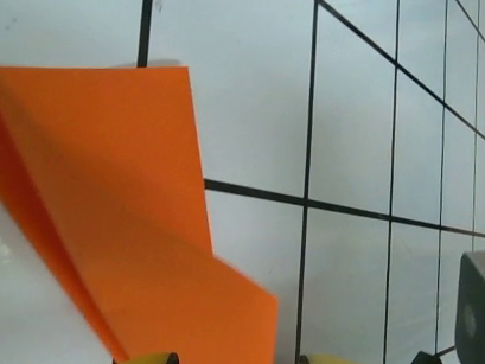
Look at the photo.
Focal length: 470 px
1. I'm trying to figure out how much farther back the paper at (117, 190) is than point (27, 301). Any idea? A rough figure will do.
2 centimetres.
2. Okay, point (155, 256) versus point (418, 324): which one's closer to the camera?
Point (155, 256).
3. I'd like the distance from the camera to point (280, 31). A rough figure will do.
21 centimetres.
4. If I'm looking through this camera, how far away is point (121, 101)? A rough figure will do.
14 centimetres.
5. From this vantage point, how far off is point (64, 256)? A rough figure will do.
13 centimetres.
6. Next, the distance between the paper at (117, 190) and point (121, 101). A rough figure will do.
3 centimetres.
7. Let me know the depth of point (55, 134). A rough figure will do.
12 centimetres.
